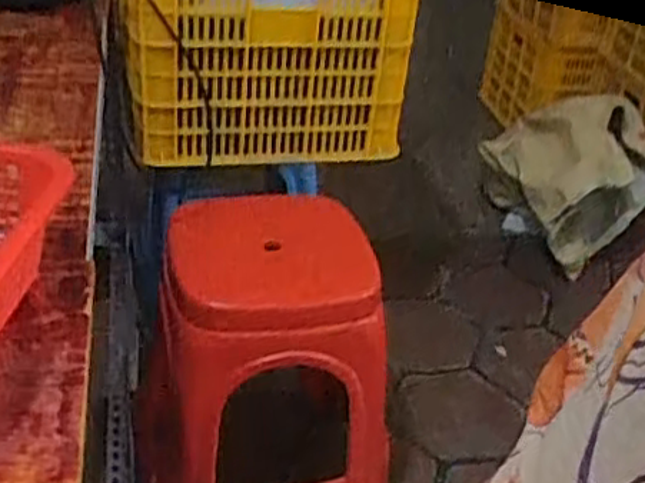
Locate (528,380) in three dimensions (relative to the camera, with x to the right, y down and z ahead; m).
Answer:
(0.364, 0.247, 1.571)

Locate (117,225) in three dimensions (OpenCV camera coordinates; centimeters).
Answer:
(-39.1, -3.1, 169.9)

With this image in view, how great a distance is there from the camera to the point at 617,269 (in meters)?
1.869

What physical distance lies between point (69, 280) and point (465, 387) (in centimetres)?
92.2

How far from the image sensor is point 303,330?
3.396 feet

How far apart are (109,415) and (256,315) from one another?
18.95 inches

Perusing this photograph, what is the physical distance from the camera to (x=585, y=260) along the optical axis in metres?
1.787

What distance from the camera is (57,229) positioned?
2.342ft

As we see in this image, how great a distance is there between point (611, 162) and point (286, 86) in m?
0.775

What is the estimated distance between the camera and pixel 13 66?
0.942m

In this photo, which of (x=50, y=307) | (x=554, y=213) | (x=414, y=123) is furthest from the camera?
(x=414, y=123)

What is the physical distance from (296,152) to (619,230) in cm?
83.2

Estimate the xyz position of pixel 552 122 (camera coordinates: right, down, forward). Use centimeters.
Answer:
(46.4, -24.1, 179.1)

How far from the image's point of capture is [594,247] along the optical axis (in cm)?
178.8

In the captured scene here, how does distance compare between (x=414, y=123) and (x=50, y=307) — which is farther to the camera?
(x=414, y=123)

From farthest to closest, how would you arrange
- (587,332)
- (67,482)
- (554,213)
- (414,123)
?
1. (414,123)
2. (554,213)
3. (67,482)
4. (587,332)

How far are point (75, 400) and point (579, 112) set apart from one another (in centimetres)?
142.6

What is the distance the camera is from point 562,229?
5.562 feet

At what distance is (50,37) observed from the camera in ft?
3.130

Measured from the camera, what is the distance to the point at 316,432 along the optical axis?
3.755 ft

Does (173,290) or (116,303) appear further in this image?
(116,303)

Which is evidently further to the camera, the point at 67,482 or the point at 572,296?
the point at 572,296

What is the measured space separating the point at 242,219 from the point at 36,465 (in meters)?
0.666
